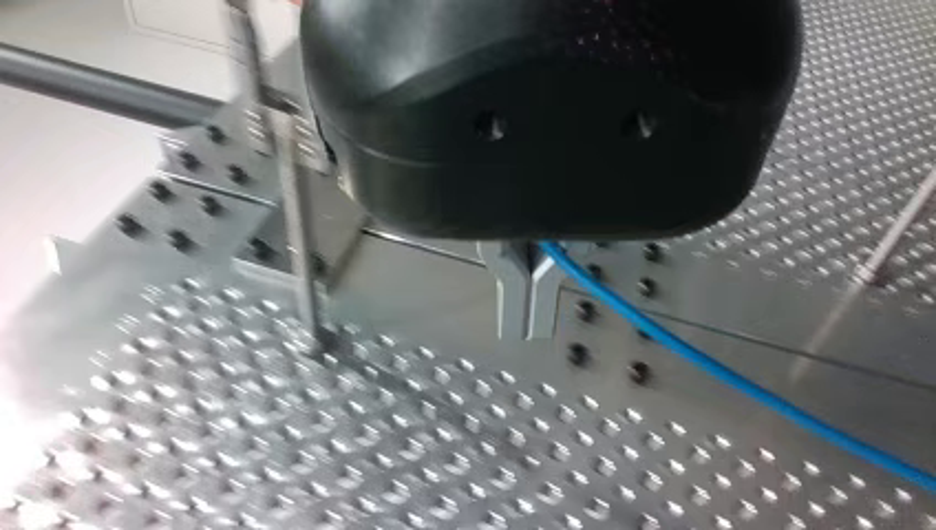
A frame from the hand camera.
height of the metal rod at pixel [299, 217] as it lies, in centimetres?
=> 11.9 centimetres
